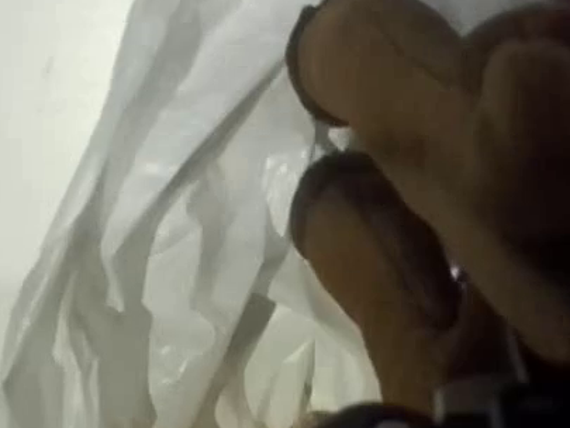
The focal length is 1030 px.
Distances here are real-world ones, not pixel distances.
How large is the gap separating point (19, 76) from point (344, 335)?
0.363ft

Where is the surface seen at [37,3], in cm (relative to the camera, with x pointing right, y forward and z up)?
(-6.4, 27.7, 5.5)

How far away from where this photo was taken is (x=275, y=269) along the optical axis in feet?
0.89

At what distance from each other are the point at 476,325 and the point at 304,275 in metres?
0.12

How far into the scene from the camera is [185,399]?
0.891 ft

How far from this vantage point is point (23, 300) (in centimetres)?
29.8

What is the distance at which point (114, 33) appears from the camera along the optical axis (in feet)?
0.90

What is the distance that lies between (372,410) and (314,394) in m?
0.16

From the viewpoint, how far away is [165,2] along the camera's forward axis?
26.6 cm

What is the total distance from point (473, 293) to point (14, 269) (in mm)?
174

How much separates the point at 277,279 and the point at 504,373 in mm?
136

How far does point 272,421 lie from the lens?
282 millimetres

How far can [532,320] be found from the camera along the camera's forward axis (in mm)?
137

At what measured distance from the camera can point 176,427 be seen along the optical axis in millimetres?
271

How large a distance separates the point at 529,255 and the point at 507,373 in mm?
17

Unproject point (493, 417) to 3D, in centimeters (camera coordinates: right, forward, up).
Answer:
(2.5, 12.3, -2.5)

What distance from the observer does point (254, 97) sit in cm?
25.9

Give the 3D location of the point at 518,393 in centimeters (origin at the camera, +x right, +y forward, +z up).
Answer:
(2.9, 12.7, -2.2)
